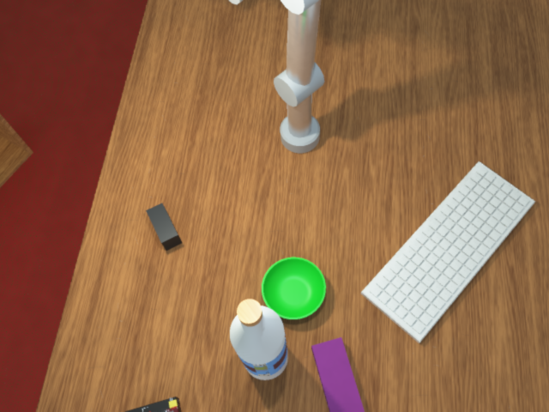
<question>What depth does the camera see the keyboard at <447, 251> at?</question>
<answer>Around 1.002m</answer>
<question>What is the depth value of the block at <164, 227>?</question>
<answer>Around 1.024m</answer>
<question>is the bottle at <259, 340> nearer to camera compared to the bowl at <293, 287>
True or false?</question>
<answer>True</answer>
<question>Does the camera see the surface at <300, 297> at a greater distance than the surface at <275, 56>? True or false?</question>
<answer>False</answer>
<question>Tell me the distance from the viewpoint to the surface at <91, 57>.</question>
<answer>Around 2.438m</answer>
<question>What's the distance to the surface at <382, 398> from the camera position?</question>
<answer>Around 0.914m</answer>
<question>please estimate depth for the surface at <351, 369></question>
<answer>Around 0.911m</answer>
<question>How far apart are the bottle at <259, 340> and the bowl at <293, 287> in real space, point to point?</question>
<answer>Around 0.265m</answer>
